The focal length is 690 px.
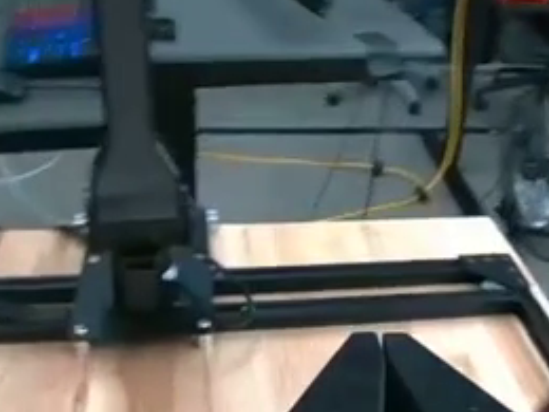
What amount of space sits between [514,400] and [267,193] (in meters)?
2.06

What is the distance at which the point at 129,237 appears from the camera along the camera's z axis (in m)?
0.57

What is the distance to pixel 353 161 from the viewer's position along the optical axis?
283.6 centimetres

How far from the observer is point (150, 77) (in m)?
0.53

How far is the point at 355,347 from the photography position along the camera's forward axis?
96 millimetres

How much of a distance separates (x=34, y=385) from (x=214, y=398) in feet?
0.49

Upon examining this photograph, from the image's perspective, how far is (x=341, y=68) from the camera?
3.039ft

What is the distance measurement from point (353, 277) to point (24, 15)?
760mm

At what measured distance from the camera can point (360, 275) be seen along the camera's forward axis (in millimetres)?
698

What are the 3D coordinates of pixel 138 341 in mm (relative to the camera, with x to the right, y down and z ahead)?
(-122, 123, 624)

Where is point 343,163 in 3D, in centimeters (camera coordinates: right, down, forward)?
(28.8, -17.1, 281.4)

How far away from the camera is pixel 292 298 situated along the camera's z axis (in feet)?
2.16

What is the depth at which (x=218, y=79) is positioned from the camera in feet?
2.97

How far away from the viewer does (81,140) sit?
0.91 m

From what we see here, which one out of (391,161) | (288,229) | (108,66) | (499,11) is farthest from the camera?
(391,161)

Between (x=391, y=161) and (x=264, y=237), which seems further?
(x=391, y=161)

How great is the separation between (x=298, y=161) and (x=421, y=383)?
2.75m

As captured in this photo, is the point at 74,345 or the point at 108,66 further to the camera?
the point at 74,345

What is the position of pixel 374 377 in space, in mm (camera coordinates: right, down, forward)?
(13, 22, 84)

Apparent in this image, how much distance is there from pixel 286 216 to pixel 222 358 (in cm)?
184.6

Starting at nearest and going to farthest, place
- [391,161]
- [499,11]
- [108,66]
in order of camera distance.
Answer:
[108,66]
[499,11]
[391,161]

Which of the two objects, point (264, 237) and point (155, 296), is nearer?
point (155, 296)

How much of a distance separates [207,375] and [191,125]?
46.1 centimetres
